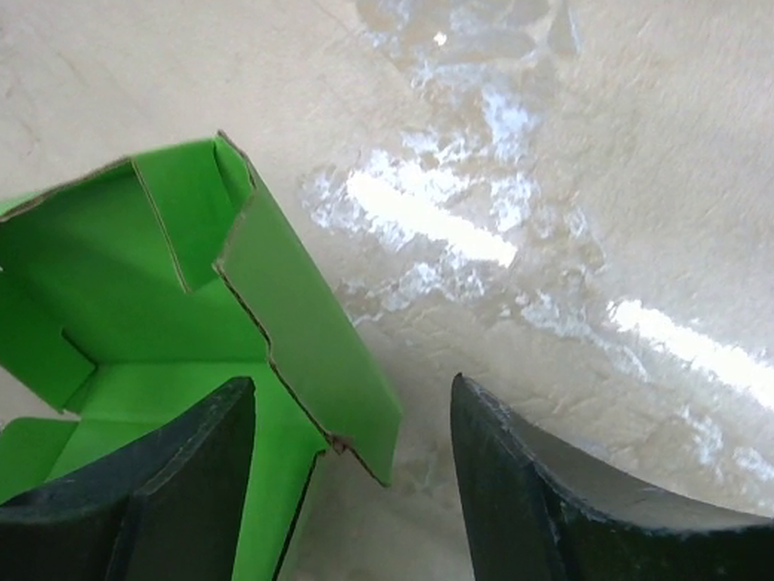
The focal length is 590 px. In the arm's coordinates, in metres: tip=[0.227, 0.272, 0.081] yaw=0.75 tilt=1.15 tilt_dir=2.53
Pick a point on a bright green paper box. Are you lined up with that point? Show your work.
Bright green paper box: at (146, 281)
Spot straight below the gripper: (349, 389)
Gap right in the image ≈ -0.066 m
Gap up in the image ≈ 0.035 m
Image right, in the arm's axes = (cos(yaw), sin(yaw)) = (cos(0.75), sin(0.75)) = (0.732, 0.682)
Image up, in the arm's axes = (-sin(yaw), cos(yaw)) = (-0.682, 0.732)
Move = gap right * image right + gap up * image up = -0.066 * (0.732, 0.682) + 0.035 * (-0.682, 0.732) = (-0.072, -0.019) m
Target = tip + move = (0.227, 0.272) + (-0.072, -0.019) = (0.155, 0.253) m
Length of the move = sqrt((-0.072)^2 + (-0.019)^2) = 0.074 m
Lined up (within 0.02 m)? 0.074 >= 0.02, so no
